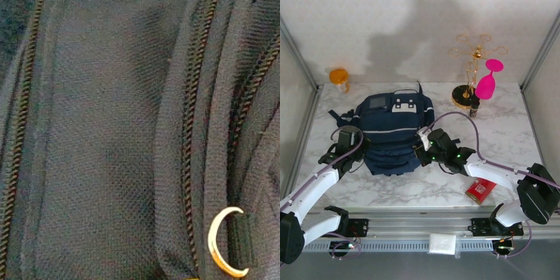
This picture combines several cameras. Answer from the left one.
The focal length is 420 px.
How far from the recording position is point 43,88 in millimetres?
131

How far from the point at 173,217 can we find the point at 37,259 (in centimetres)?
4.1

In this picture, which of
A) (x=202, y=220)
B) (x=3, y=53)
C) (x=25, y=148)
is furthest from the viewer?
(x=3, y=53)

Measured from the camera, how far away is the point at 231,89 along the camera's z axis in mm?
96

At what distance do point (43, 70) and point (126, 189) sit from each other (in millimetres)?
44

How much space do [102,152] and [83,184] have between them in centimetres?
1.1

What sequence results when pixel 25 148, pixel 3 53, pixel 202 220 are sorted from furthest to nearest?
pixel 3 53 → pixel 25 148 → pixel 202 220

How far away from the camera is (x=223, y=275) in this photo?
8.4cm

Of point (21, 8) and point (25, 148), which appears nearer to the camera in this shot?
point (25, 148)

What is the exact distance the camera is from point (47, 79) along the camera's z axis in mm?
133

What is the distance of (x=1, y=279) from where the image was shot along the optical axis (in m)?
0.114

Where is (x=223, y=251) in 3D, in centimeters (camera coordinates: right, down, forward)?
(1.8, 2.4, 8.6)

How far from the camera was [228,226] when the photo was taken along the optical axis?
88 millimetres

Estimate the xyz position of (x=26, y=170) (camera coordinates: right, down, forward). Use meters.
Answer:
(-0.031, 0.009, 0.123)

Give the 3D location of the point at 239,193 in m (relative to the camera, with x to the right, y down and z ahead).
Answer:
(0.022, 0.012, 0.092)

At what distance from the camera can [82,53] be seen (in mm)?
139

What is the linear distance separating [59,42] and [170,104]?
0.052 m

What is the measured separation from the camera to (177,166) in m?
0.098

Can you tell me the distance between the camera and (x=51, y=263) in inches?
4.47

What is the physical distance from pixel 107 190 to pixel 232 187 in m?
0.042

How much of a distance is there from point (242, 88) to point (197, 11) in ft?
0.072

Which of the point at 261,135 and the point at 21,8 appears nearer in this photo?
the point at 261,135

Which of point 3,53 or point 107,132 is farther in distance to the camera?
point 3,53
